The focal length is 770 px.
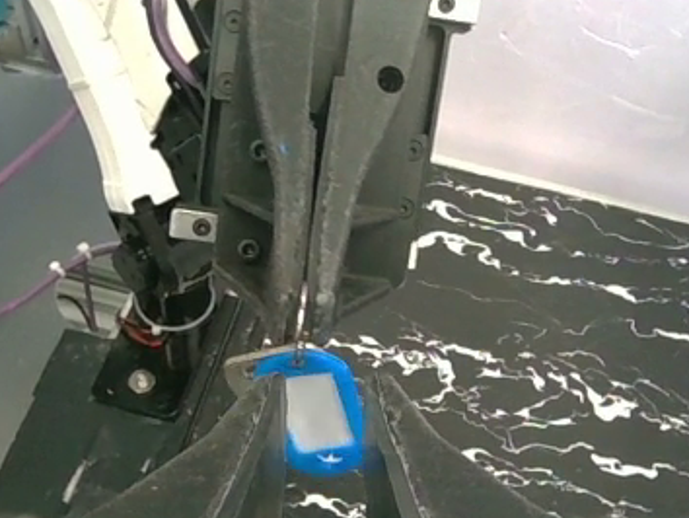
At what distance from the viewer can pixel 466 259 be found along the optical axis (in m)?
0.710

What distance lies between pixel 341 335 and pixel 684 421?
29.2 cm

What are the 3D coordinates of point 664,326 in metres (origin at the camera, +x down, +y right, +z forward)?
(0.061, 0.288, 0.687)

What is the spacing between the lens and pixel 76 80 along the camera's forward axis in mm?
485

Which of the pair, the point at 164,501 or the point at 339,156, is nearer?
the point at 164,501

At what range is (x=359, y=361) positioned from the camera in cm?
62.8

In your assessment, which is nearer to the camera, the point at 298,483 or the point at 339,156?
the point at 339,156

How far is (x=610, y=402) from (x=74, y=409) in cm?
42.9

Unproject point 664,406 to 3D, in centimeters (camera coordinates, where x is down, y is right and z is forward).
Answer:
(12.3, 26.7, 63.4)

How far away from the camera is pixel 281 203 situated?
0.179 meters

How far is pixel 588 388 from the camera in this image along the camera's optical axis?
0.637 metres

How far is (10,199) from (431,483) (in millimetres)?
689

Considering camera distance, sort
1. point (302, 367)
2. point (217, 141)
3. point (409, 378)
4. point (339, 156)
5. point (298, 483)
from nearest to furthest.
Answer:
point (302, 367) → point (339, 156) → point (217, 141) → point (298, 483) → point (409, 378)

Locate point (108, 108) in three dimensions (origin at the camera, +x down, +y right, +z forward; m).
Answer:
(-0.094, -0.148, 0.479)

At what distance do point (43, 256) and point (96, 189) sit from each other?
8.7 centimetres

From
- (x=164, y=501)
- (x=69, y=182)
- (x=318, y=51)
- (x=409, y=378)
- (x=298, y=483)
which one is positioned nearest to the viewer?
(x=164, y=501)

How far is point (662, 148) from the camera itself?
0.781 meters

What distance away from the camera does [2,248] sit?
660 millimetres

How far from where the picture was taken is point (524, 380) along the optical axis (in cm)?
63.4

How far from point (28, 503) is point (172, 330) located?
6.42 inches

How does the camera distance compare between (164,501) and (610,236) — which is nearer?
(164,501)

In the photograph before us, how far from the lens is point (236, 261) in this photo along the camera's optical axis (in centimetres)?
23.1

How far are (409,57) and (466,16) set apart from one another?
0.038 metres
